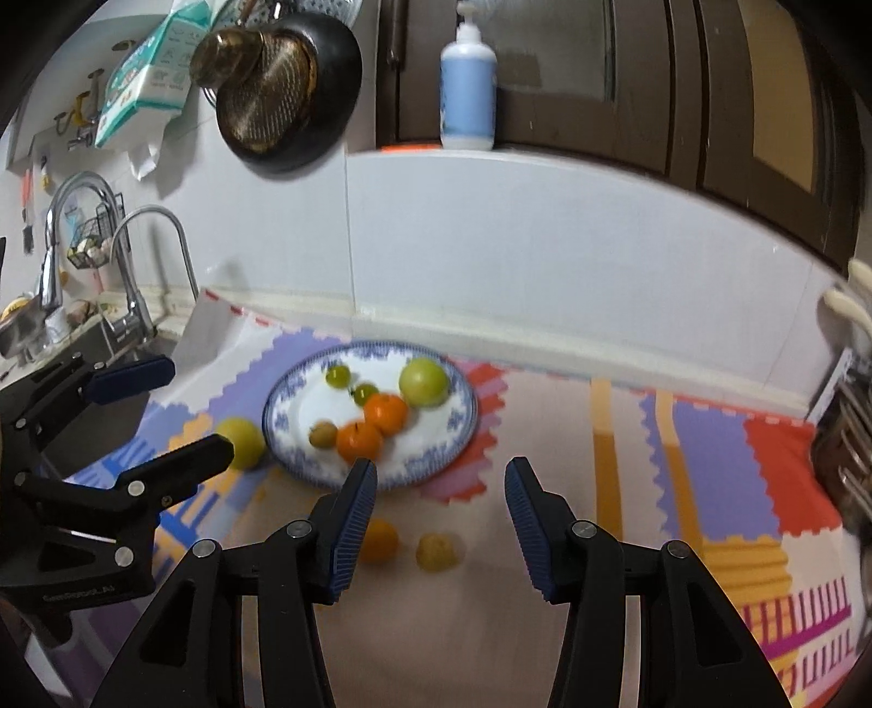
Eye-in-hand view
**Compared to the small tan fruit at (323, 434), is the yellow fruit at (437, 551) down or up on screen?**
Down

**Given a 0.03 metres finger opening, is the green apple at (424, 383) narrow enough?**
No

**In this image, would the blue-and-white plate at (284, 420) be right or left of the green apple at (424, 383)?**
Left

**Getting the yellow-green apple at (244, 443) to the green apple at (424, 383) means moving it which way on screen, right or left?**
Right

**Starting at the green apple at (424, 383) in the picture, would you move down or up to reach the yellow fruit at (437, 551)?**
Down

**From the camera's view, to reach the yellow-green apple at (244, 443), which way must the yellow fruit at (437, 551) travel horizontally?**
Left

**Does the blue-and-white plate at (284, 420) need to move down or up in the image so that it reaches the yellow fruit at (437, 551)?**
Down

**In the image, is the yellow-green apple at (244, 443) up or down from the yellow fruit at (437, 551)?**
Up

